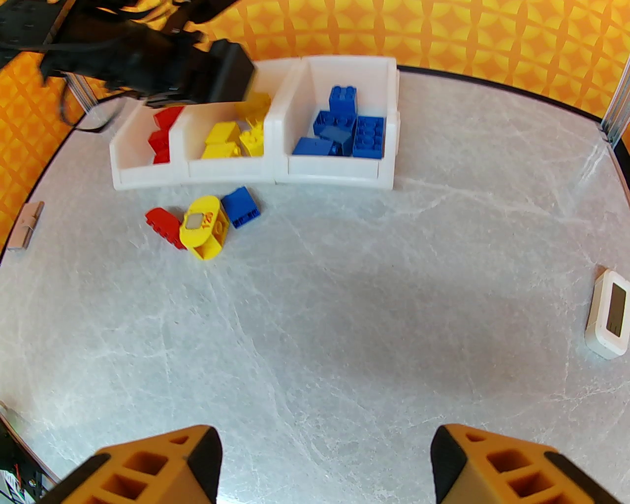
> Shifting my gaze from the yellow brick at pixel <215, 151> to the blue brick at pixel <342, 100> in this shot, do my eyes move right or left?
right
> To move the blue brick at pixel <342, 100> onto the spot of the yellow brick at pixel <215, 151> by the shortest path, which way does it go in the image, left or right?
left
